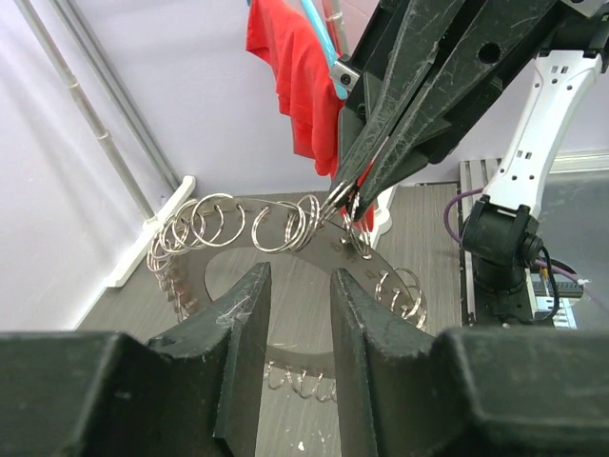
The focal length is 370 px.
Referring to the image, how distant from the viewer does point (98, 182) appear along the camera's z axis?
2.654ft

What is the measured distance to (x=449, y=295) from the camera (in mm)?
558

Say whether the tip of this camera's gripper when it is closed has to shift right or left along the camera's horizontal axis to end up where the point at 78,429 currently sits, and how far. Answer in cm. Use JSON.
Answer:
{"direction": "left", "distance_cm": 1.6}

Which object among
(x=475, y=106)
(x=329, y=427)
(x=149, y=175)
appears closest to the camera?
(x=475, y=106)

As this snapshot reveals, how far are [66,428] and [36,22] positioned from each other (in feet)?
2.50

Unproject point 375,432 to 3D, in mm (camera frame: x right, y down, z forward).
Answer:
(13, 36, 66)

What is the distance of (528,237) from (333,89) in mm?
290

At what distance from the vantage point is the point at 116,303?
749 millimetres

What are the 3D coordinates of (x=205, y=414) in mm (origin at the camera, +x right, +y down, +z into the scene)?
(-16, 30, 60)

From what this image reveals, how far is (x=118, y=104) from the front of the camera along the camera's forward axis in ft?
2.80

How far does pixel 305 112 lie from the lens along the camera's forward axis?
18.34 inches

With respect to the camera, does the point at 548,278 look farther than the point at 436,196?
No

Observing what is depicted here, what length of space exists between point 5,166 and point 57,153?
0.10 metres

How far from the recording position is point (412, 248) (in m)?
0.65

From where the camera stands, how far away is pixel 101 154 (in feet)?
2.67

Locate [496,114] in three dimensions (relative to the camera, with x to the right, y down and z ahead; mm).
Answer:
(361, -218, 697)

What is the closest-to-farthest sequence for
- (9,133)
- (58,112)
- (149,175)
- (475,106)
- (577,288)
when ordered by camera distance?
1. (475,106)
2. (577,288)
3. (9,133)
4. (58,112)
5. (149,175)

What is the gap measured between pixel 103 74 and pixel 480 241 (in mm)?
825

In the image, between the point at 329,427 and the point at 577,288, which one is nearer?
the point at 329,427

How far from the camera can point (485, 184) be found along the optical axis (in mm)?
713

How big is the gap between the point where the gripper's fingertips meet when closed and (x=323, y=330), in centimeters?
44.7

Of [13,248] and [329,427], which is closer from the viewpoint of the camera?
[329,427]

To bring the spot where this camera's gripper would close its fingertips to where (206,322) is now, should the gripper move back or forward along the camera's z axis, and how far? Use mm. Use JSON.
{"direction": "back", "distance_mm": 62}

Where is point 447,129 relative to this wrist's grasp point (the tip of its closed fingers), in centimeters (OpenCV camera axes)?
(7.0, -6.5, 2.6)

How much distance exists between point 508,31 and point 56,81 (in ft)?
2.75

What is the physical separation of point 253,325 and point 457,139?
14.6cm

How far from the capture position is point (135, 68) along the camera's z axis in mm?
805
